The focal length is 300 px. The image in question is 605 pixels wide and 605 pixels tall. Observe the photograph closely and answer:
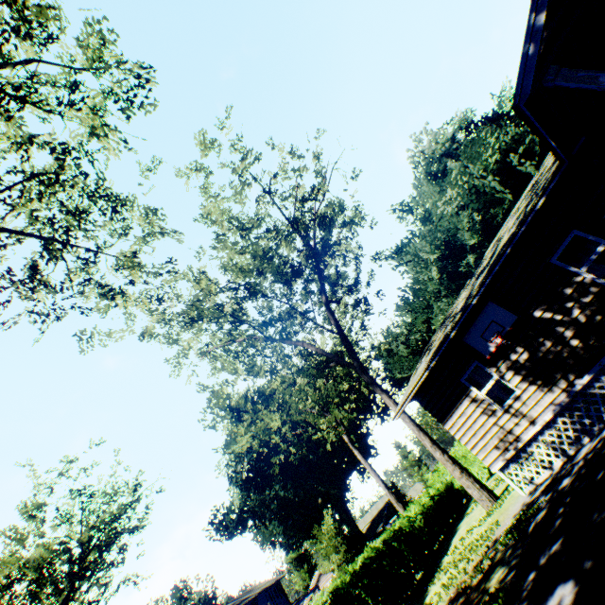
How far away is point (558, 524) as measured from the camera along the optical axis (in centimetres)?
609

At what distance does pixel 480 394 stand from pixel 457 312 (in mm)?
3092

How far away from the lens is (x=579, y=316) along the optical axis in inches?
346

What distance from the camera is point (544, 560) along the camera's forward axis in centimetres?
541

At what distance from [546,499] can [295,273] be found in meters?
16.9

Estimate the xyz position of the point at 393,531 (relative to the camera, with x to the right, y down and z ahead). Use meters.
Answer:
(4.76, 11.97, 15.80)

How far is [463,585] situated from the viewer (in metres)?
7.95

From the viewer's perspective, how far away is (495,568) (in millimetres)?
7121

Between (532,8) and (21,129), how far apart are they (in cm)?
1326

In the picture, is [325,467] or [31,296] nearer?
[31,296]

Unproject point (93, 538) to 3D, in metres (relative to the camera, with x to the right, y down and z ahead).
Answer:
(-23.27, 26.22, 33.62)

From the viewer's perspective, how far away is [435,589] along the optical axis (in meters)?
10.5

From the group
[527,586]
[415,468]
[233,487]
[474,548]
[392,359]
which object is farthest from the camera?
[415,468]

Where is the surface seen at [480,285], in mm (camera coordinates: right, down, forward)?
(5564, -517, 9445)

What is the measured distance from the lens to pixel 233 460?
38.5 meters

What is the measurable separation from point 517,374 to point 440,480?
1987 centimetres

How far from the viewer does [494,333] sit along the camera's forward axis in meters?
9.62

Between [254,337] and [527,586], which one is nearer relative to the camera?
[527,586]

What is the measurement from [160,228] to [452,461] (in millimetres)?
18410

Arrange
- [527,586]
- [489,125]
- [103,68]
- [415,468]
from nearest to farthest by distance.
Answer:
[527,586] < [103,68] < [489,125] < [415,468]

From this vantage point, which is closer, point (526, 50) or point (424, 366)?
point (526, 50)

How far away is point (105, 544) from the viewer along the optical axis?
32.6 metres

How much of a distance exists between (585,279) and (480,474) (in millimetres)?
21106
